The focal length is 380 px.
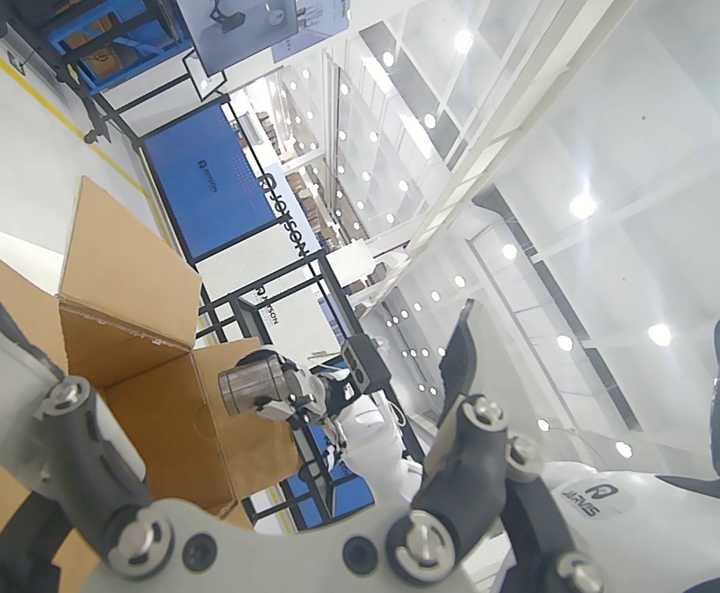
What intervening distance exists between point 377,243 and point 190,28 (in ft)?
14.256

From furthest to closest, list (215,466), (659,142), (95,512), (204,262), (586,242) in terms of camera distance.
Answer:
(586,242) → (659,142) → (204,262) → (215,466) → (95,512)

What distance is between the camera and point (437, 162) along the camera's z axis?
229.12 inches

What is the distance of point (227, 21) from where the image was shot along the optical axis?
2.375 m

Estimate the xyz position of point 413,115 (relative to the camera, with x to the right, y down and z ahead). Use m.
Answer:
(0.780, -2.646, 5.655)

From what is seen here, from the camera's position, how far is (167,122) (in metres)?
3.524

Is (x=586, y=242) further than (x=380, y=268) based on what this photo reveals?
No

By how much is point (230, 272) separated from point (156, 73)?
1842 millimetres

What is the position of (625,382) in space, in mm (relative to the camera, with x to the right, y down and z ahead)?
(3247, 1057, 5219)

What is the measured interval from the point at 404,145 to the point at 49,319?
20.191ft

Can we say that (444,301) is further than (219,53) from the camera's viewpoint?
Yes

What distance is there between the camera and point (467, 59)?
199.07 inches

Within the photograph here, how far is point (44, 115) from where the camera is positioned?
1.871m

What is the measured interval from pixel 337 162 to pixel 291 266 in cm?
564.7

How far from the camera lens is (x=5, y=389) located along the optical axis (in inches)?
2.64

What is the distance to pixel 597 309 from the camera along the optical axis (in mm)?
5340

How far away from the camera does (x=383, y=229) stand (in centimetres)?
665.6

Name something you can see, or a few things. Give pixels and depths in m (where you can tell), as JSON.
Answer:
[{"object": "metal cylinder", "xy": [246, 384]}, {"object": "box", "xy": [131, 292], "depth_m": 0.368}]
